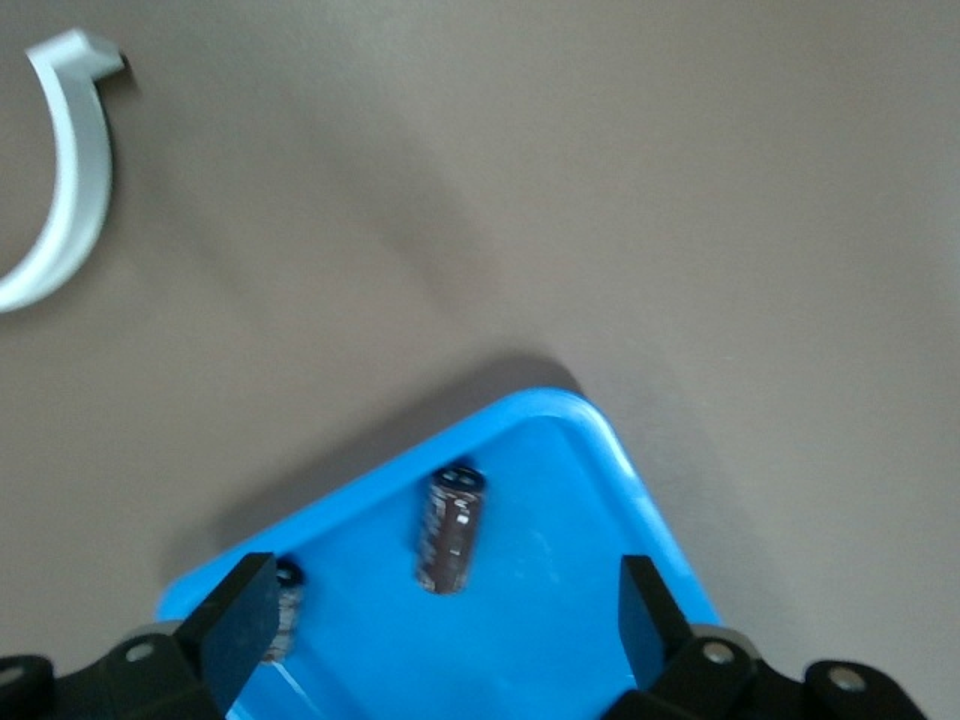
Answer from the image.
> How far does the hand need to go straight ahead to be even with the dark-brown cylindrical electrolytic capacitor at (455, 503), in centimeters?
12 cm
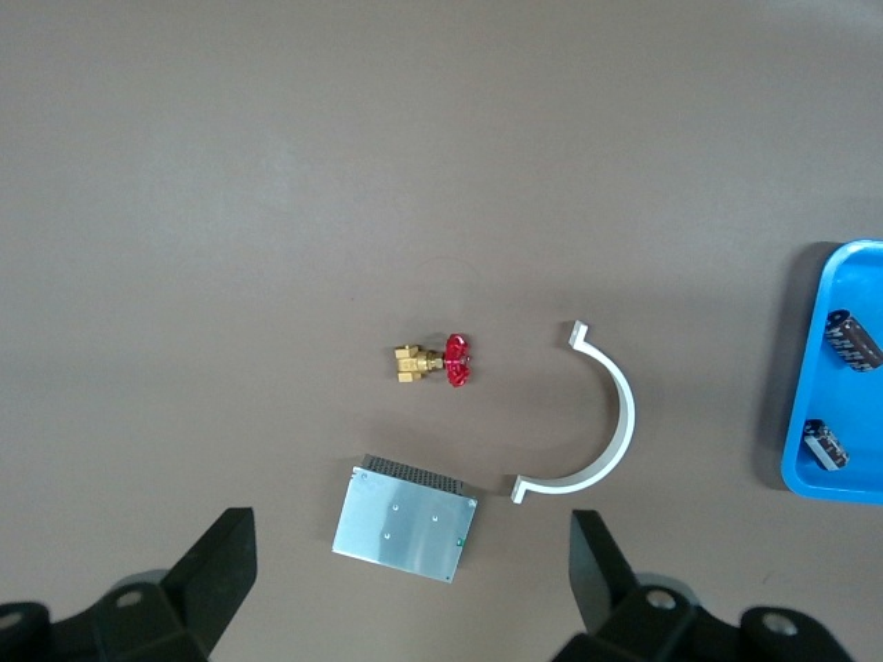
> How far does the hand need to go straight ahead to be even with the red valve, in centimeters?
35 cm
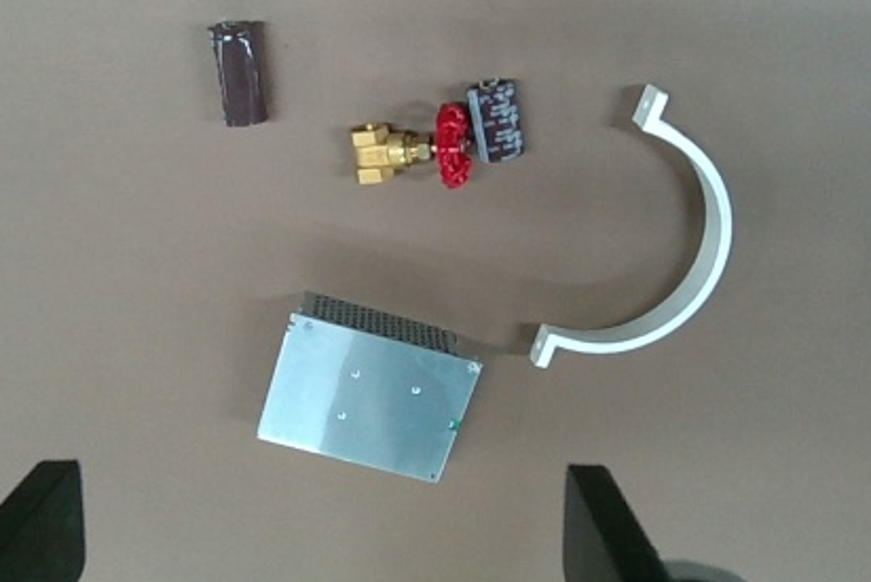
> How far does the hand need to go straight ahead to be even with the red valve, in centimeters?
34 cm
